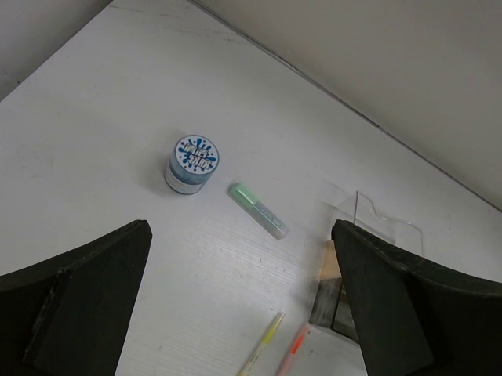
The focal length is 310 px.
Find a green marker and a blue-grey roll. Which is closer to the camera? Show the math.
Green marker: pixel (259, 210), depth ≈ 49.3 cm
Blue-grey roll: pixel (192, 163), depth ≈ 40.8 cm
Depths: 40.8 < 49.3
Answer: blue-grey roll
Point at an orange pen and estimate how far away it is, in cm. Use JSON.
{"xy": [294, 349], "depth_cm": 44.3}
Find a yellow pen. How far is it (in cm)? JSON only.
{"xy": [263, 342], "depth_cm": 42.9}
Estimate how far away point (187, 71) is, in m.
0.55
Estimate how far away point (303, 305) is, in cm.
47.8
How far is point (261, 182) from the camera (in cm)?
52.8
